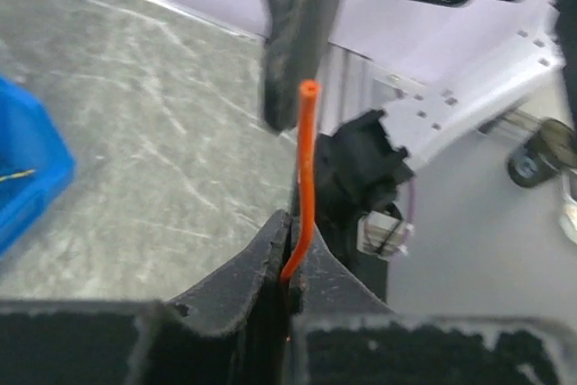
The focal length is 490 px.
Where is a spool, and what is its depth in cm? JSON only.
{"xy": [543, 155], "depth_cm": 71.2}
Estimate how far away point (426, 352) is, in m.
0.03
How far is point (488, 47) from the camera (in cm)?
74.7
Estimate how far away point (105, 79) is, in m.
0.56
